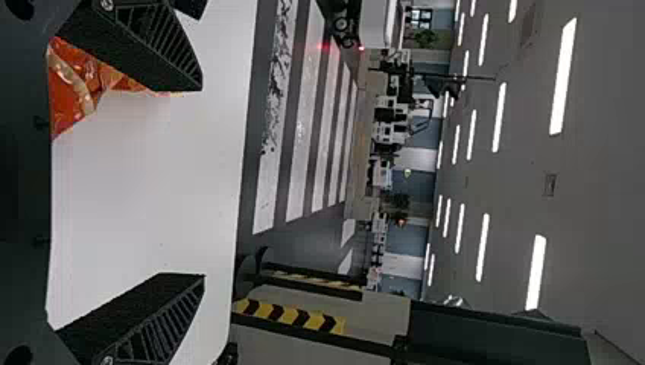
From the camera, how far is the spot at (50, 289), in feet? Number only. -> 1.0
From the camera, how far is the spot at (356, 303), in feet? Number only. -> 8.7
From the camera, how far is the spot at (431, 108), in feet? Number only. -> 37.5
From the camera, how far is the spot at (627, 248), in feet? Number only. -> 7.7
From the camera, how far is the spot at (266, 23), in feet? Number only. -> 7.7
